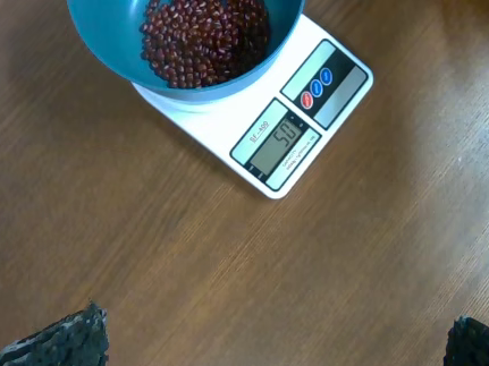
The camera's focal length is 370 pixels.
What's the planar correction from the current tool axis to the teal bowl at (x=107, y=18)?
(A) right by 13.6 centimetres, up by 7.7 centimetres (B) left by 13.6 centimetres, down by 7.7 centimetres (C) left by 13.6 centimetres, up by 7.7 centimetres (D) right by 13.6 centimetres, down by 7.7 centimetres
C

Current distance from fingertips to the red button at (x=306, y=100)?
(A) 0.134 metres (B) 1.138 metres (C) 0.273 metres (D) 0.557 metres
C

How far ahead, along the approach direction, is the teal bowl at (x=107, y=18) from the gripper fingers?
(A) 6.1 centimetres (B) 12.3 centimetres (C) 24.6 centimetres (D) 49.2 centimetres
C

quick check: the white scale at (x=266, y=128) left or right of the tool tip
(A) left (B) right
A

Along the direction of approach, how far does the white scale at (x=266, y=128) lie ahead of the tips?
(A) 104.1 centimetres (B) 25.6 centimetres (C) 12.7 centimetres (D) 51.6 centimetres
B

